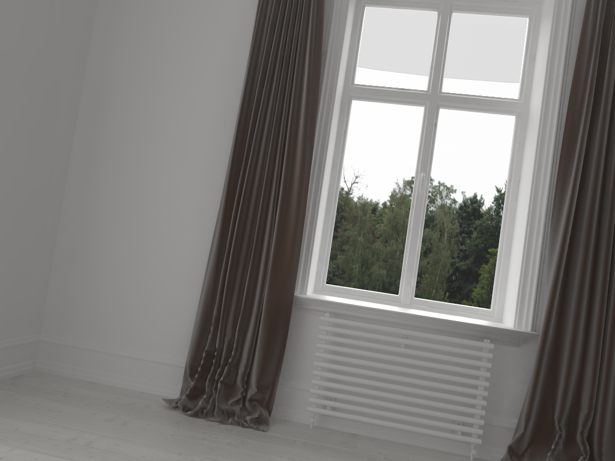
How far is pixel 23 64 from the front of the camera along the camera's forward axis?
2719 millimetres

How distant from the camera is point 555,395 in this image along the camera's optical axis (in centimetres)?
261

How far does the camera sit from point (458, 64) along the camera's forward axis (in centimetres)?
326

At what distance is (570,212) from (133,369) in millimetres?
2491

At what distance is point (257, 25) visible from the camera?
2.97 metres

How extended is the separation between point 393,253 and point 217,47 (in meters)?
1.61

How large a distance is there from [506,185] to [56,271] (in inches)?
108

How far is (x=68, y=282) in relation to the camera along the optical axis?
316 cm

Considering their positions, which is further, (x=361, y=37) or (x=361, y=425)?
(x=361, y=37)

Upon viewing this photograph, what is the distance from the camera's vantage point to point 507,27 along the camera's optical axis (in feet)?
10.6

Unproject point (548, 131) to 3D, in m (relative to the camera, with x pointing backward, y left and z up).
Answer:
(-2.82, -1.28, 0.53)

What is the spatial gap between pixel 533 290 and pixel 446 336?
0.52 metres

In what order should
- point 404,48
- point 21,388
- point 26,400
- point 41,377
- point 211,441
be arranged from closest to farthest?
point 211,441, point 26,400, point 21,388, point 41,377, point 404,48

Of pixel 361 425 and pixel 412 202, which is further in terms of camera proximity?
pixel 412 202

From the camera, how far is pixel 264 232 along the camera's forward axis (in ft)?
9.45

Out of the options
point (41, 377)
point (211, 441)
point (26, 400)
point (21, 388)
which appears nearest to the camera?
point (211, 441)

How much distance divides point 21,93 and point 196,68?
942 millimetres

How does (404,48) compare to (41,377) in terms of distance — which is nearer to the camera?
(41,377)

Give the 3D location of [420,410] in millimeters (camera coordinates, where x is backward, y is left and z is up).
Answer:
(-2701, -571, -912)

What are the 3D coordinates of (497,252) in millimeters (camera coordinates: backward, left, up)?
(-3149, -1124, -130)

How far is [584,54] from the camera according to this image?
107 inches

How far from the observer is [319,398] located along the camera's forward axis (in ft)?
9.16

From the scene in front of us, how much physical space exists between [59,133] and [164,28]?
0.88 metres
